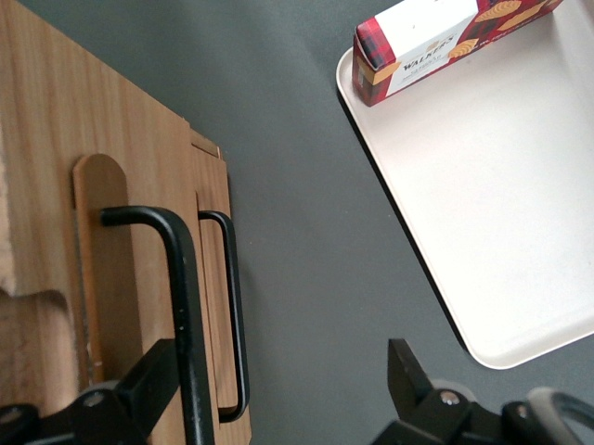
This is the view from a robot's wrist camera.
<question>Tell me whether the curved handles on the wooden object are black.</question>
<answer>Yes, they are black.</answer>
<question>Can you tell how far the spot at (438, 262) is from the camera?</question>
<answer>39.0 centimetres</answer>
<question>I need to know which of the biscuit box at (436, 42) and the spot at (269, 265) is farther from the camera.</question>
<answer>The spot at (269, 265)</answer>
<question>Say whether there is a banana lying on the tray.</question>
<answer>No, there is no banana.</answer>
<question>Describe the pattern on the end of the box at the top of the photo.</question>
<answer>It has a red and dark plaid pattern.</answer>
